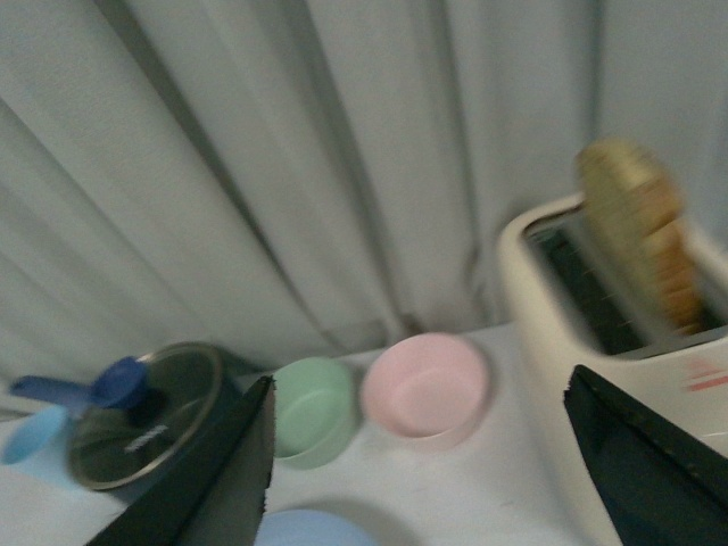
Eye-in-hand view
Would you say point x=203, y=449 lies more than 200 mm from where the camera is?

No.

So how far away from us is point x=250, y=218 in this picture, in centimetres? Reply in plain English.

The depth of point x=250, y=218 is 40.5 cm.

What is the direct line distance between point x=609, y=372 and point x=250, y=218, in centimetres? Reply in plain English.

Taking depth into account, point x=609, y=372 and point x=250, y=218 are 30.4 cm apart.

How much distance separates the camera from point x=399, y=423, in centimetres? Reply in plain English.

From the viewpoint of this photo, point x=399, y=423 is 42.3 cm away.

